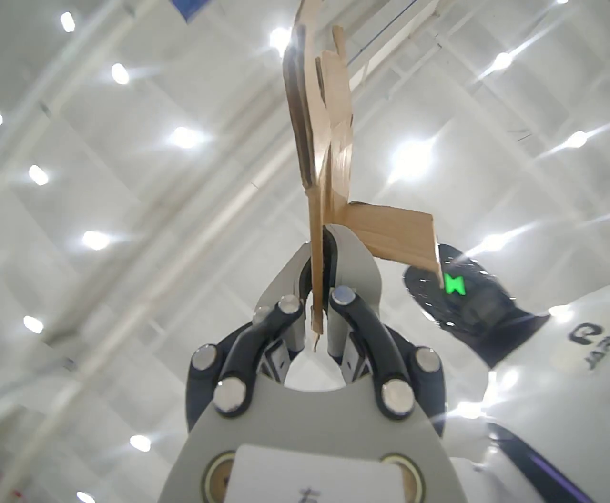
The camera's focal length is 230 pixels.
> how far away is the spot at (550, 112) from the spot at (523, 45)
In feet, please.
3.3 feet
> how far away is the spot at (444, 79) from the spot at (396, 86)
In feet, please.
2.1 feet
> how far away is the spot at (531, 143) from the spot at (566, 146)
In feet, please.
1.8 feet
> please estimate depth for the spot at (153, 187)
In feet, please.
10.5 feet
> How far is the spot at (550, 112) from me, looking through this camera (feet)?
9.7 feet
